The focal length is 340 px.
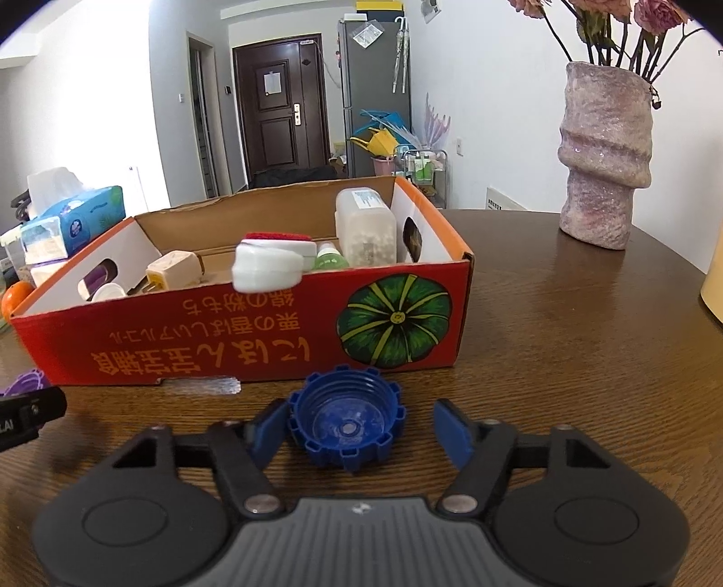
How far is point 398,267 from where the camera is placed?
151 millimetres

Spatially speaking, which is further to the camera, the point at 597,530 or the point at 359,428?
the point at 359,428

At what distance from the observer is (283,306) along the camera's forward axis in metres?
0.158

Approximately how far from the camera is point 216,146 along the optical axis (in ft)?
10.179

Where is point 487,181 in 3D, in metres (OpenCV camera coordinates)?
(0.524, -0.610, 1.253)

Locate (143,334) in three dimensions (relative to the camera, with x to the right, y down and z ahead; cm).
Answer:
(-12.4, 0.5, 16.1)

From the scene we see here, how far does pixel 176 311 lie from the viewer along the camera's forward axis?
0.505ft

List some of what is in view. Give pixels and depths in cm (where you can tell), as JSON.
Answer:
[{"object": "red cardboard box", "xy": [226, 343], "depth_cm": 17.0}, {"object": "blue toothed cap", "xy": [346, 418], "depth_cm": 16.3}, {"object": "clear container", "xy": [364, 226]}, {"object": "pink vase", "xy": [606, 167], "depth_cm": 28.1}]

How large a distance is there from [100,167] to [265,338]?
117.50 inches

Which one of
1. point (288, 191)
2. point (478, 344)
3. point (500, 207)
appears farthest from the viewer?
point (500, 207)

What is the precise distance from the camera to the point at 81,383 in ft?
0.606

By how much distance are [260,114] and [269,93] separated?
0.318 metres

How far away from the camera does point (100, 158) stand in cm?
182.5

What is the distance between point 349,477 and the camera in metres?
0.140

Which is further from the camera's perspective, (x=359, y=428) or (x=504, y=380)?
(x=504, y=380)

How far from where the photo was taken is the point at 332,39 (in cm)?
302.9

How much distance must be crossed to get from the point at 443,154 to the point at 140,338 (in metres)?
1.844

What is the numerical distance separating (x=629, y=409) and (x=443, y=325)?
0.428 feet
